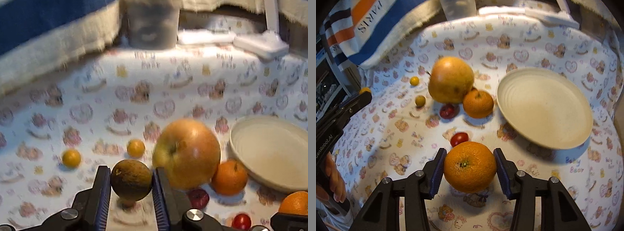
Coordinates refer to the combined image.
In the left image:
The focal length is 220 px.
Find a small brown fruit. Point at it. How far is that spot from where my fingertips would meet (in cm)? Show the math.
Where the fingertips would meet: at (128, 173), depth ~ 13.1 cm
Small brown fruit: at (130, 180), depth ~ 11.0 cm
Forward = object depth - fingertip depth = 11.0 - 13.1 = -2.1 cm
Right of the fingertips ~ 0.1 cm
Down from the fingertips ~ -0.2 cm
Distance = sqrt(forward**2 + right**2 + down**2) = sqrt((-2.1)**2 + 0.1**2 + (-0.2)**2) = 2.1 cm
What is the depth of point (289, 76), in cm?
35.1
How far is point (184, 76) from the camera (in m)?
0.325
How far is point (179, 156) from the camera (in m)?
0.231
